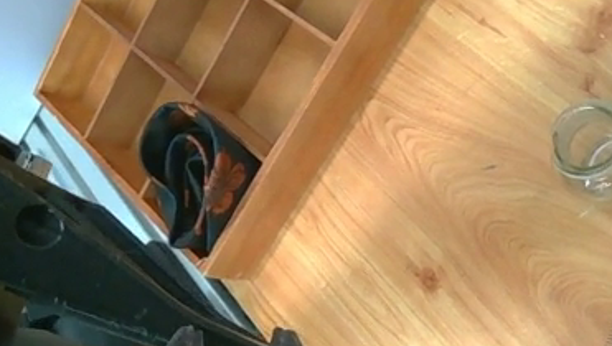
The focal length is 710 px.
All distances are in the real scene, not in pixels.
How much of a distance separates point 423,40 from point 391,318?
0.177 metres

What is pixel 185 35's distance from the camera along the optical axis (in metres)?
0.571

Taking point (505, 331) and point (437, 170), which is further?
point (437, 170)

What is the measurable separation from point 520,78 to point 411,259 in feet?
0.405

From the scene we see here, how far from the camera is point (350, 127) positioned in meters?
0.482

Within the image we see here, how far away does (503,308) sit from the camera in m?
0.404

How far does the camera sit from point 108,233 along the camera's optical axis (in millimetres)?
187

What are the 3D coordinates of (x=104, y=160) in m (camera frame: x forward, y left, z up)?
(0.549, 0.157, 0.009)

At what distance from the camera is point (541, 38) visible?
420 mm

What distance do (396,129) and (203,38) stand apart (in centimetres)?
18.8

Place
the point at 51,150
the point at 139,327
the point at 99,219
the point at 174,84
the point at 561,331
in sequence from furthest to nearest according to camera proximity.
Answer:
the point at 51,150
the point at 174,84
the point at 561,331
the point at 99,219
the point at 139,327

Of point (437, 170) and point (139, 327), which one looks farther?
point (437, 170)

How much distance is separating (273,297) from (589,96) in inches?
9.40

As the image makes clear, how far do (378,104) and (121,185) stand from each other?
0.662ft

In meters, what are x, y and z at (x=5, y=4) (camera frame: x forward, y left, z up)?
(0.586, 0.247, 0.138)

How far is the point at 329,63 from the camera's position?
44.0 centimetres

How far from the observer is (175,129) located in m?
0.479

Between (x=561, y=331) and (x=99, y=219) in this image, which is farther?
(x=561, y=331)

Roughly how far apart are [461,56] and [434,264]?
0.418ft

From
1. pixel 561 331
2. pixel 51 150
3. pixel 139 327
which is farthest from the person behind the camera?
pixel 51 150

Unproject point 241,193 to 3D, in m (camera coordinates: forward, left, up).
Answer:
(0.460, 0.042, -0.014)

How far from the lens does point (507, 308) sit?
1.319 feet

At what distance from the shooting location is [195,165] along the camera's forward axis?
0.476m
